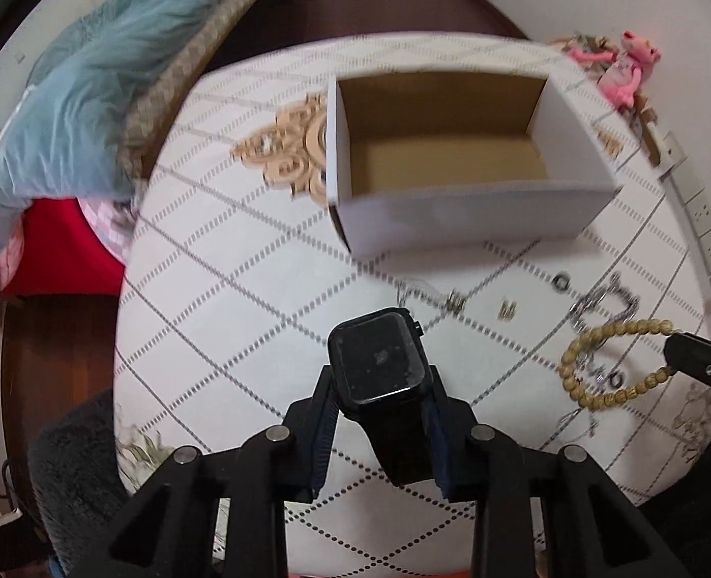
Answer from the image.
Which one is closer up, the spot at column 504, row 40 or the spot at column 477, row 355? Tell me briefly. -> Going with the spot at column 477, row 355.
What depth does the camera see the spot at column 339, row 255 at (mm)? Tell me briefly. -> Roughly 220 millimeters.
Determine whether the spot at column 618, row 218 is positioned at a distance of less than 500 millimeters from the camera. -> yes
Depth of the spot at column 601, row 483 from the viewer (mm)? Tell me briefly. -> 46 millimeters from the camera.
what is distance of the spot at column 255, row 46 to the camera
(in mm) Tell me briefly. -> I'd say 1155 millimeters.
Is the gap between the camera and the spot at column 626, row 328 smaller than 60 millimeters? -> no
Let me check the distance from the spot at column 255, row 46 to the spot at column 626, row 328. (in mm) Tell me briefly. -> approx 1746 millimeters
